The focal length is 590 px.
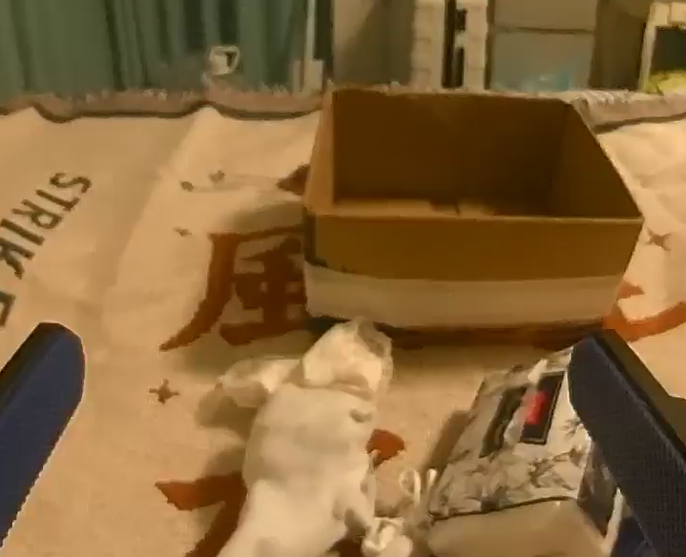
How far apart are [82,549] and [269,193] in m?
0.367

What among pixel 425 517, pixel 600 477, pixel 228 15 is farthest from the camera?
pixel 228 15

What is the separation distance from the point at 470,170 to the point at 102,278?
32.3 cm

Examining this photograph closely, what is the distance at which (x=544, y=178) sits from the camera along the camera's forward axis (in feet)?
1.666

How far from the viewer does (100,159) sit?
57.6 cm

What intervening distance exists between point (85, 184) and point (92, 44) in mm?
1674

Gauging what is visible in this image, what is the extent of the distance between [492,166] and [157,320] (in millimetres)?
309

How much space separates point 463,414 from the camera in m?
0.350

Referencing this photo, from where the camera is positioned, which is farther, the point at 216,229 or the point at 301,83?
the point at 301,83

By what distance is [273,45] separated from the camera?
2166 mm

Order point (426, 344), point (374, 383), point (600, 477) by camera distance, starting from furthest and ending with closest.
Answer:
point (426, 344)
point (374, 383)
point (600, 477)

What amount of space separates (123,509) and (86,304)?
0.573 ft

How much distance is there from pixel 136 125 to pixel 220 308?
32.1 cm

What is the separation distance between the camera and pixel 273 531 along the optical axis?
251 millimetres

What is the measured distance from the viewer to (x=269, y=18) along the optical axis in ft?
6.911

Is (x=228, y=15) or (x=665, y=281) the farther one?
(x=228, y=15)

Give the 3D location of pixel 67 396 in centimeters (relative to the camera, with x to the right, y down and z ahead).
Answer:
(-5.0, 2.4, 10.0)

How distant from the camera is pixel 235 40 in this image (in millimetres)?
2123

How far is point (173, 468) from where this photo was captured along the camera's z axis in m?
0.319

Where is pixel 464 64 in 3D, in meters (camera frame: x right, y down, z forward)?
(0.400, -0.682, 1.794)

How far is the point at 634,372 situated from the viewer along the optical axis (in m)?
0.096

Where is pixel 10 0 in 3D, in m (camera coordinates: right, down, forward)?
(-0.917, -0.723, 1.294)

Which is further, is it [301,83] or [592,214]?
[301,83]
